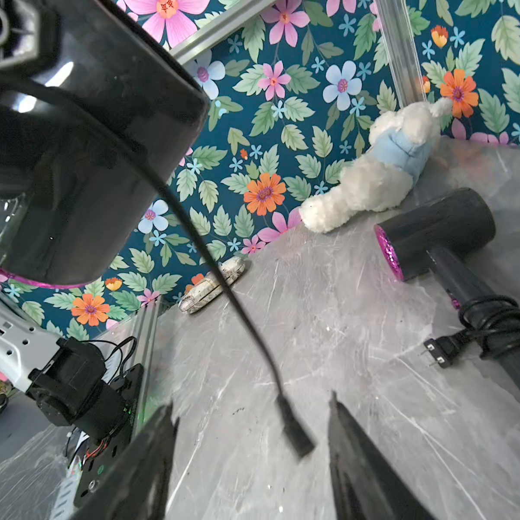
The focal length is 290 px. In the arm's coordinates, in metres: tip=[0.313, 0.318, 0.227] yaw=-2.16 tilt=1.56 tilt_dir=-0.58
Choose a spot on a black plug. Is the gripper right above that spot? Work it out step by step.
Black plug: at (443, 347)
Where the gripper would land: below the picture
Gap right in the picture: about 0.116 m
Gap up in the picture: about 0.151 m
Picture right, in the arm's axes = (cos(yaw), sin(yaw)) = (cos(-2.16), sin(-2.16)) = (-0.556, -0.831)
Picture up, in the arm's axes = (-sin(yaw), cos(yaw)) = (0.831, -0.556)
Move = gap right * picture right + gap up * picture up = 0.116 * (-0.556, -0.831) + 0.151 * (0.831, -0.556) = (0.061, -0.180) m
Goal = tip + move = (0.313, 0.318) + (0.061, -0.180) = (0.374, 0.138) m
Distance to move = sqrt(0.061^2 + (-0.180)^2) = 0.190 m
Lined up (within 0.02 m)? 0.190 >= 0.02, so no
